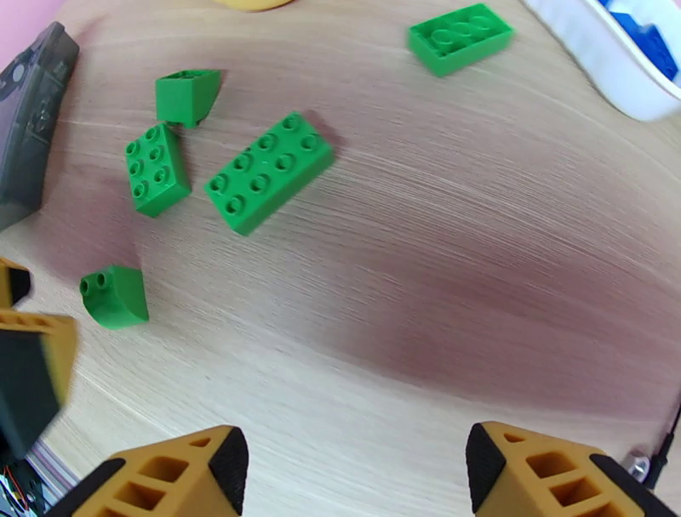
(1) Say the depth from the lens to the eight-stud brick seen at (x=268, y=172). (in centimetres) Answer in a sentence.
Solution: The eight-stud brick seen at (x=268, y=172) appears at a camera distance of 16.9 centimetres.
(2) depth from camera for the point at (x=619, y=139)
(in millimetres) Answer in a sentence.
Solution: The point at (x=619, y=139) is at a depth of 175 millimetres.
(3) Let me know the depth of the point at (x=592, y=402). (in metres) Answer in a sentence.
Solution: The depth of the point at (x=592, y=402) is 0.160 metres.
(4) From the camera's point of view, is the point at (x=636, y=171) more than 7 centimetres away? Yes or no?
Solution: Yes.
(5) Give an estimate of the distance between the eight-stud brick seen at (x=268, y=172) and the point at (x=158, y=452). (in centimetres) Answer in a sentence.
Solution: The eight-stud brick seen at (x=268, y=172) and the point at (x=158, y=452) are 13.7 centimetres apart.
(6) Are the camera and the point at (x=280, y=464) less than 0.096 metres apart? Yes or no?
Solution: No.
